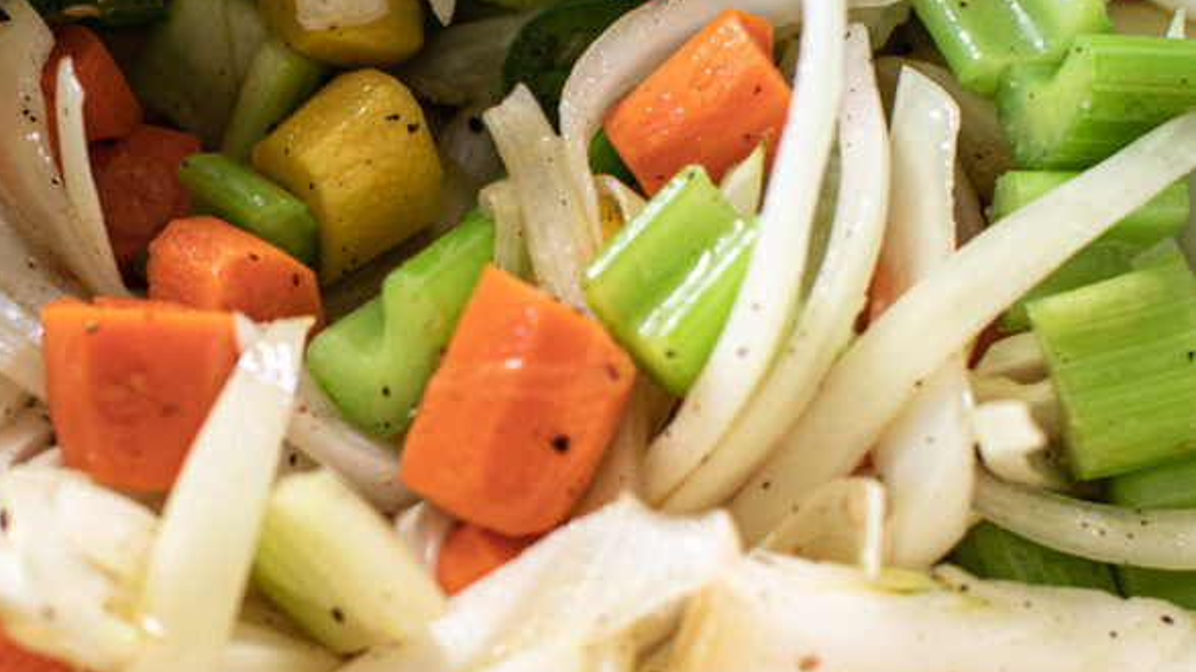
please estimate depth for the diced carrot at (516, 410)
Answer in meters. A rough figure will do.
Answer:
I'd say 0.30 m.
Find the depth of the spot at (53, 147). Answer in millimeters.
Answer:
Maybe 335 mm.
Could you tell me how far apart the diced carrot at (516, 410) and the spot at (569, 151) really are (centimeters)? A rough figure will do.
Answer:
Best guess: 4 cm.
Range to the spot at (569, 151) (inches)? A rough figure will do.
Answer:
That's 13 in.
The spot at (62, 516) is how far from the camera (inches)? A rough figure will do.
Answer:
I'd say 12 in.
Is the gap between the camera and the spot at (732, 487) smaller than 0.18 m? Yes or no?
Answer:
no
